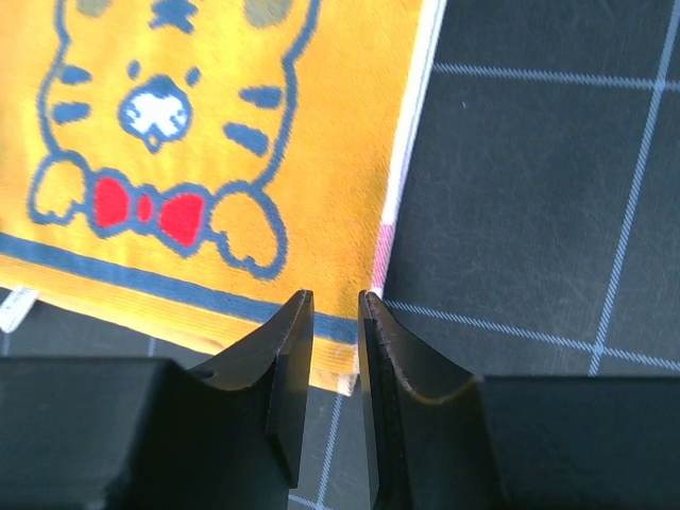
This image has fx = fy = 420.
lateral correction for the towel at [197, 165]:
left
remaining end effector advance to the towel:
8.6 cm
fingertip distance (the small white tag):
20.6 cm
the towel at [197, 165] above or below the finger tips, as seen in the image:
above
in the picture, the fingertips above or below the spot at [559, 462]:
above
